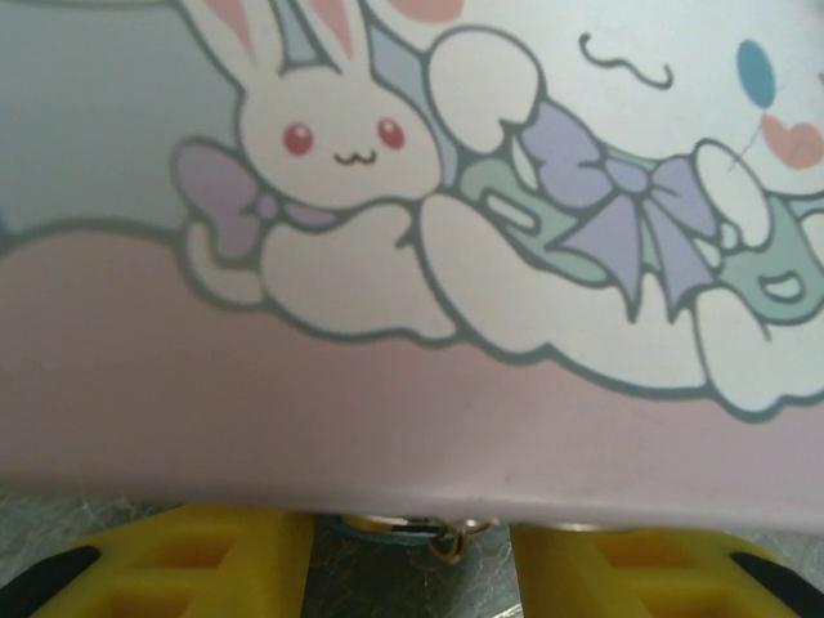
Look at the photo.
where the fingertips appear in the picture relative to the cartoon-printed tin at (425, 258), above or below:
below
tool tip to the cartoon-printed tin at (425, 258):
5.9 cm
